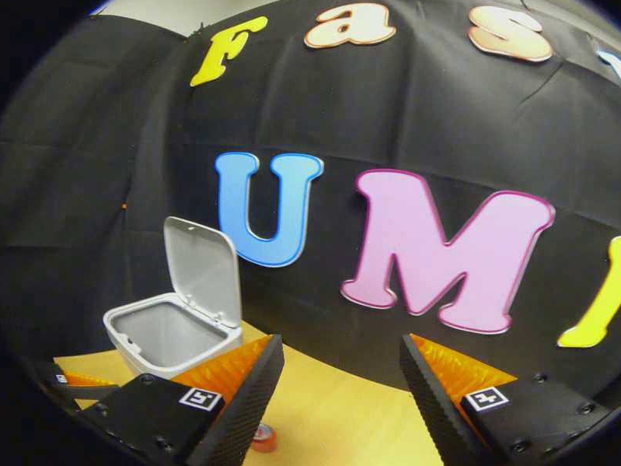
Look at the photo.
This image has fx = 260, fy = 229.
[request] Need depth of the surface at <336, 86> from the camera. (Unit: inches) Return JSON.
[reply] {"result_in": 17.4}
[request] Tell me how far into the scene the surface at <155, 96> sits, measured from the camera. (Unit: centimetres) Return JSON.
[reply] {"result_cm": 72.4}
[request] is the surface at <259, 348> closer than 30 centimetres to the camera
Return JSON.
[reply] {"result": true}
